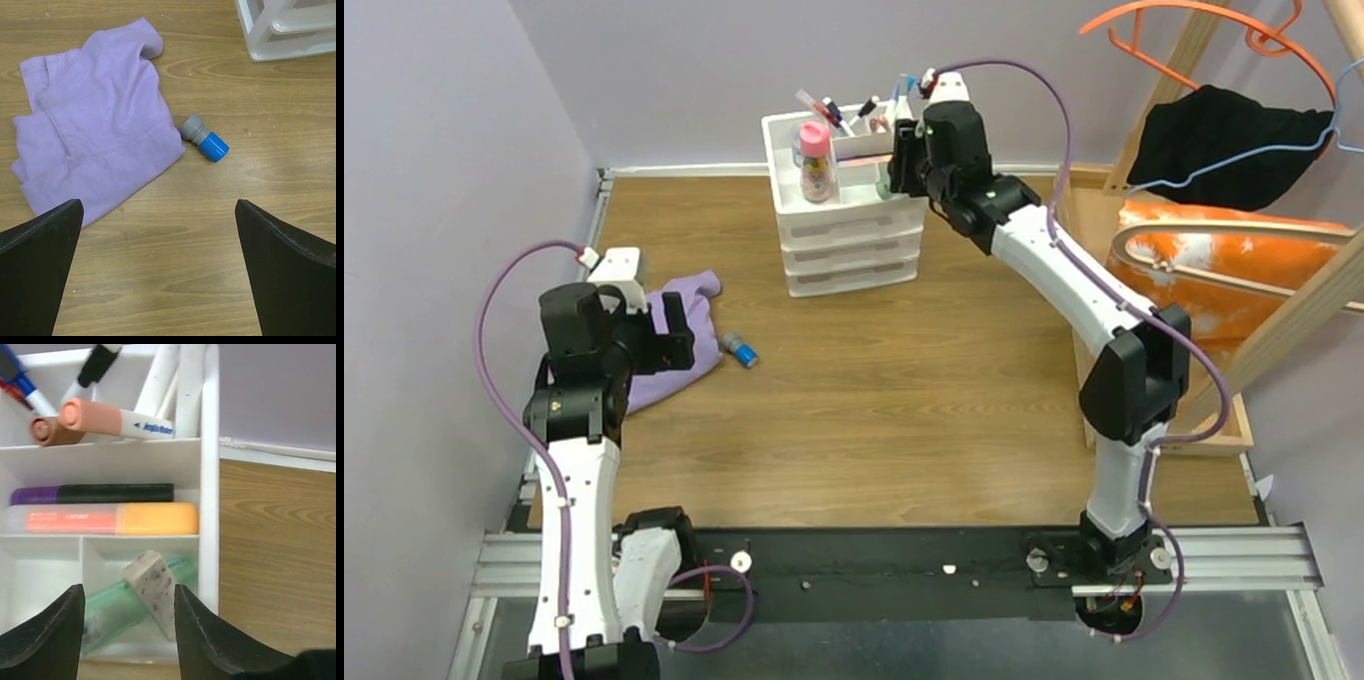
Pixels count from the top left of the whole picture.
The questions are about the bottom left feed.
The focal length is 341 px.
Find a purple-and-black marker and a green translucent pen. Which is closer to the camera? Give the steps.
Purple-and-black marker: at (92, 494), depth ≈ 21.1 cm
Green translucent pen: at (110, 614), depth ≈ 17.4 cm
Comparison: 17.4 < 21.1
Closer to the camera: green translucent pen
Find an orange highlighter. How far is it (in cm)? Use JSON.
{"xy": [114, 519], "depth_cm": 19.2}
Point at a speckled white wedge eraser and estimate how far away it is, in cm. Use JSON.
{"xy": [153, 581], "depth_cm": 16.7}
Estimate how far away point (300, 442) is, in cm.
44.4
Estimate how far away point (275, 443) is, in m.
0.458
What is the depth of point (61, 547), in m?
0.198
